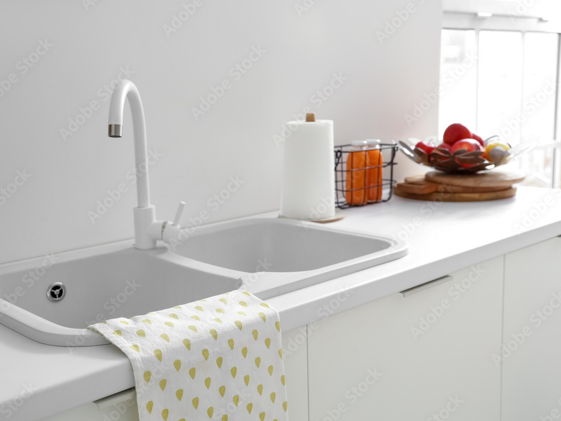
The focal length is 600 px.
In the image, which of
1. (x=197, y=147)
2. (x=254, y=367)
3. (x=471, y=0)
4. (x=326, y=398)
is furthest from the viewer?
(x=471, y=0)

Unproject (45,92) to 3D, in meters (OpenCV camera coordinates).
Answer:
(-0.49, -0.25, 1.25)

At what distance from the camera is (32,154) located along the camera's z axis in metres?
1.25

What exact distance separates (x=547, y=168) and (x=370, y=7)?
146 centimetres

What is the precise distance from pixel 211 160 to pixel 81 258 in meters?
0.45

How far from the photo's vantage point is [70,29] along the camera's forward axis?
1267 mm

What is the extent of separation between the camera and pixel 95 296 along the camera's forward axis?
1.26 meters

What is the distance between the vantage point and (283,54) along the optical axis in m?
1.68

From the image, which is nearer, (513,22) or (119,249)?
(119,249)

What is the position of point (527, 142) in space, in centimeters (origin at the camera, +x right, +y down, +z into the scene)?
(76, -21, 187)

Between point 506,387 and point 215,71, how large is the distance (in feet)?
3.42

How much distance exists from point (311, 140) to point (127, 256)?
1.73 feet

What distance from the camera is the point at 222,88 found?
1555 millimetres

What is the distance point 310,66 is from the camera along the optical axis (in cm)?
176

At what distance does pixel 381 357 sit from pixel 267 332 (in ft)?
1.06

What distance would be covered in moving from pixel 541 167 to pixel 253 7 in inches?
72.7

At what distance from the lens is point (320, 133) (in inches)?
58.8

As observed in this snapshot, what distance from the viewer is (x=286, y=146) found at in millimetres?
1525

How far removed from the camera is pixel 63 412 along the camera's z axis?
73 centimetres

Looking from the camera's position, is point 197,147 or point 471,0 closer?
point 197,147

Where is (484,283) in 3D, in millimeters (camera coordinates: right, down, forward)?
(443, 158, 1327)

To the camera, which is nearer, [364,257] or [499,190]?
[364,257]

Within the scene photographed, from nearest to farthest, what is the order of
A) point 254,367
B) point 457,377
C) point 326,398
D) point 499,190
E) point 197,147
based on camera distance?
point 254,367, point 326,398, point 457,377, point 197,147, point 499,190
